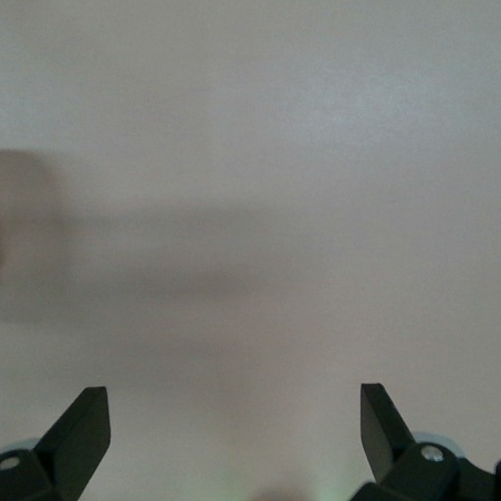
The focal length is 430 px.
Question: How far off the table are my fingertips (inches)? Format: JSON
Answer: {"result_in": 17}

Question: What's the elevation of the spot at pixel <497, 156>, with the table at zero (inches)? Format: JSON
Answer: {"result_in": 0}

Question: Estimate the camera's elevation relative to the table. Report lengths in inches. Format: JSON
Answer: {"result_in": 23}

